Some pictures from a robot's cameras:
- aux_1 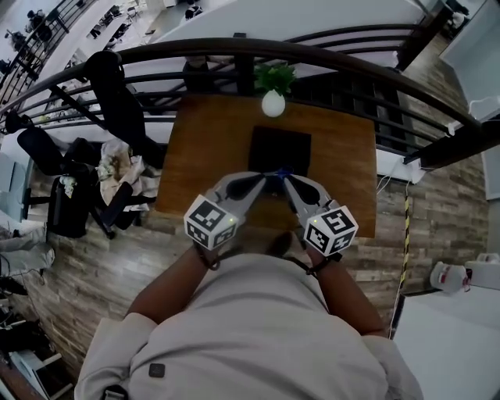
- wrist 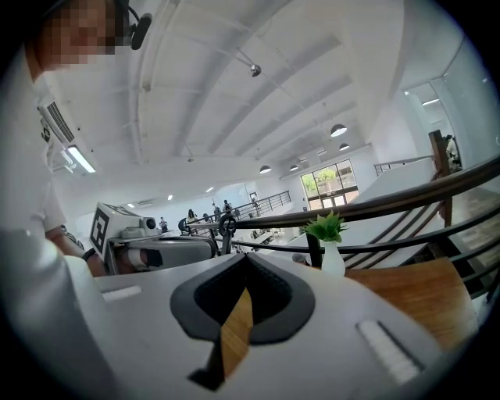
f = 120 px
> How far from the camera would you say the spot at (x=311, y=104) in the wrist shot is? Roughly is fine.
3.0 m
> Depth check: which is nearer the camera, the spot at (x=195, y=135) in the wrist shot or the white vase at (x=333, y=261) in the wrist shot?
The white vase at (x=333, y=261) in the wrist shot
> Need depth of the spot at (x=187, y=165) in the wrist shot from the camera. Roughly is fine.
4.6 m
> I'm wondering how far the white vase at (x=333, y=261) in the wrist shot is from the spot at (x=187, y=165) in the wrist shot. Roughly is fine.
5.4 m
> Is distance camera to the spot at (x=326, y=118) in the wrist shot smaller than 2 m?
No
